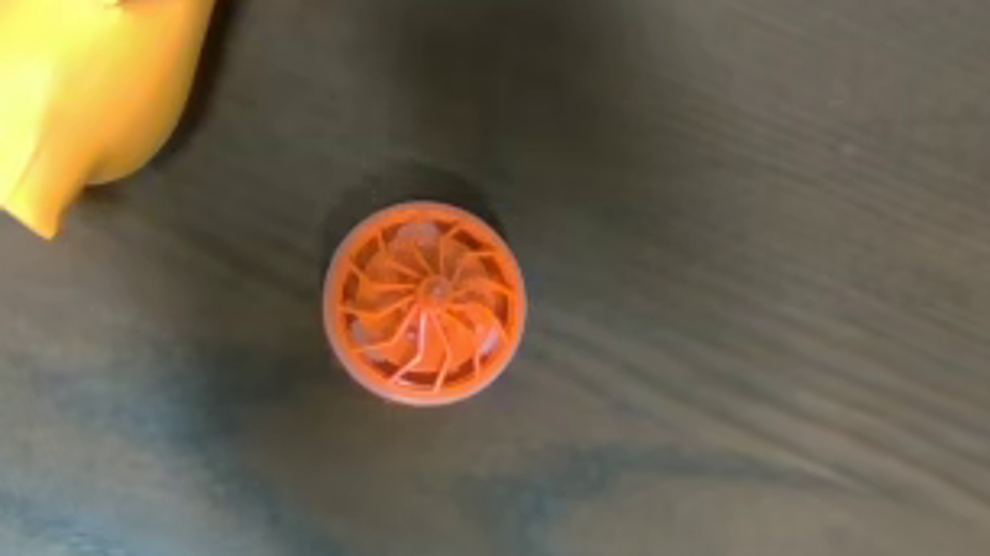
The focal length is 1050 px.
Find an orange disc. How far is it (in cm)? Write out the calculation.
Position in the image: (425, 299)
Edges: (425, 202), (425, 405)
Size in the image = 405 - 202 = 203 px
Actual size ~ 5.2 cm
Distance = focal length * actual size / size in the image = 1050 * 5.2 / 203 = 26.9 cm
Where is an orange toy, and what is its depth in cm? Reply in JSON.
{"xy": [30, 72], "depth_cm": 22.4}
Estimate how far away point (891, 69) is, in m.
0.325
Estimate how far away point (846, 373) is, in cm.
30.5
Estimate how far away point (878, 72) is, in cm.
32.4
